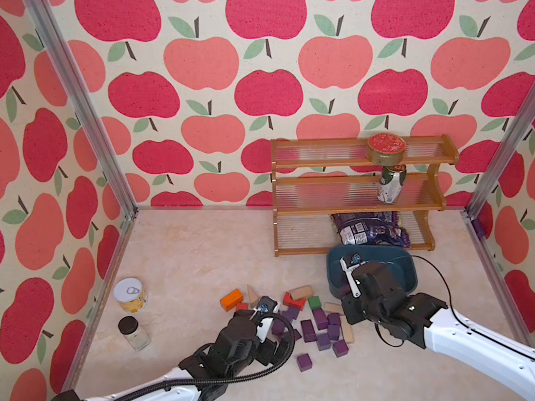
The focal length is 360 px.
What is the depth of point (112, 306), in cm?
98.5
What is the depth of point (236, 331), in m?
0.65
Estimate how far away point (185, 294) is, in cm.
102.4
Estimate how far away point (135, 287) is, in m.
0.96
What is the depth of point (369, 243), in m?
1.05
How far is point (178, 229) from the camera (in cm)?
117.8
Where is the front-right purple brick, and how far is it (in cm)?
(340, 348), 89.2 cm
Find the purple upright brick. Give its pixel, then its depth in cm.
(322, 322), 94.5 cm
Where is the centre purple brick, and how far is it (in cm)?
(308, 332), 93.7 cm
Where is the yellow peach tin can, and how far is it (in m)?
(129, 291), 0.959 m
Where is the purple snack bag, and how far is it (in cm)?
(374, 229), 106.6 cm
